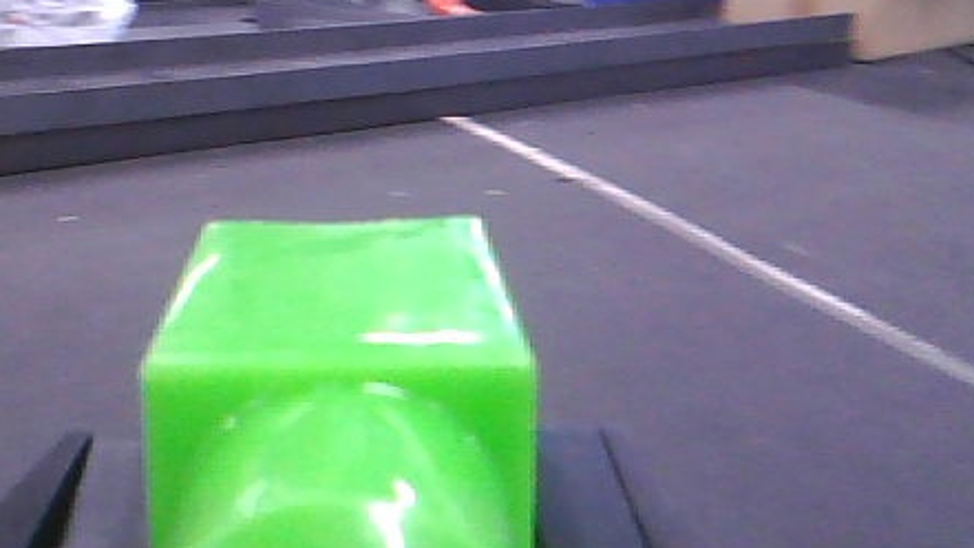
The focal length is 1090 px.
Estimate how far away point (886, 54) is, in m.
1.702
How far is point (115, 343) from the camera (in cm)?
73.7
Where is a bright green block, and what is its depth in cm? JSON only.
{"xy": [343, 378], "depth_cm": 9.6}
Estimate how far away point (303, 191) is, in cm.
99.6
